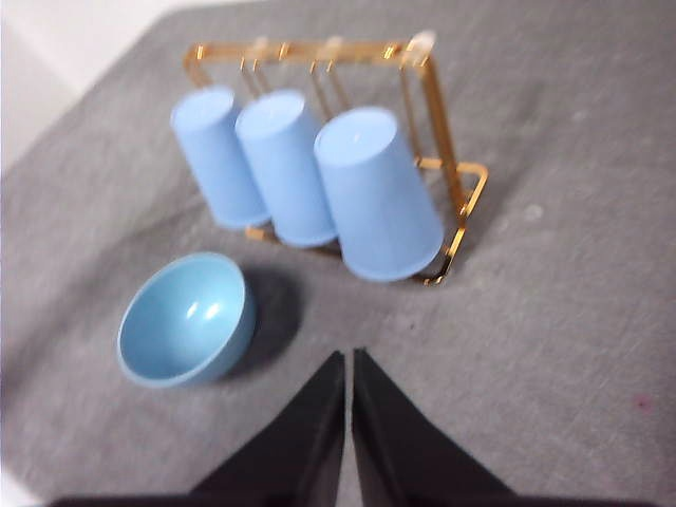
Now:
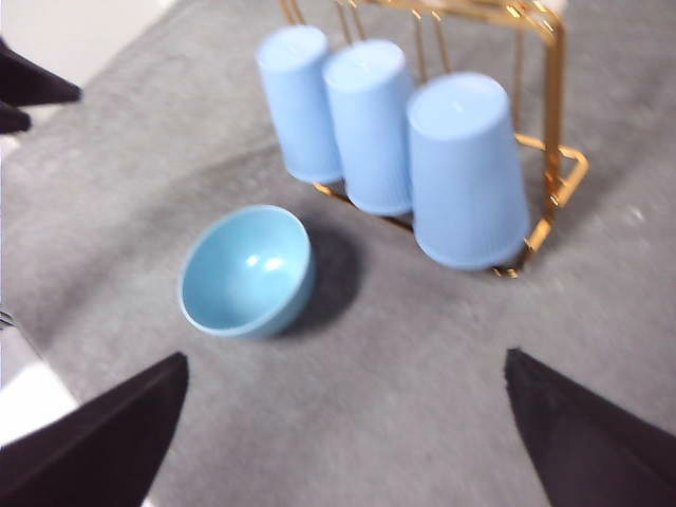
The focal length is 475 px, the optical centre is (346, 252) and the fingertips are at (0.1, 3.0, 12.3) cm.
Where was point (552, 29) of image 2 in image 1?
[423, 63]
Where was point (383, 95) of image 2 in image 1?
[292, 137]
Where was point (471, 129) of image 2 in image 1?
[370, 154]
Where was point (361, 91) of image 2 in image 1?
[270, 136]
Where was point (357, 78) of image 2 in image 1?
[264, 125]
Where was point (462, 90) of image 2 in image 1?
[357, 122]
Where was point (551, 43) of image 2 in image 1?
[425, 74]
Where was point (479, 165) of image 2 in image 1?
[383, 183]
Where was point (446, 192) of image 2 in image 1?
[360, 212]
